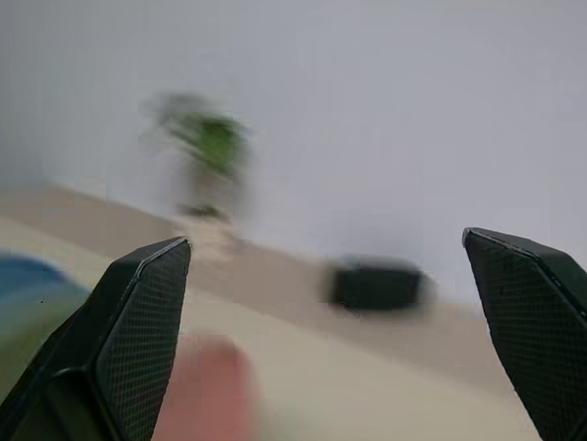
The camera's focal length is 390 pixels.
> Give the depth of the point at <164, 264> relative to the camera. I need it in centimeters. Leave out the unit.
8.4
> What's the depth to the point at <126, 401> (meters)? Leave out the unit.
0.065
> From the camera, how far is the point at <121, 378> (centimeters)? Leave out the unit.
6.3
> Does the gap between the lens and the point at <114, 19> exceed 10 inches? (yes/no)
yes
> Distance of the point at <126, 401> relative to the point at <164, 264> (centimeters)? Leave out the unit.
2.9
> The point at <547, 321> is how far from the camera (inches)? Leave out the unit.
2.7
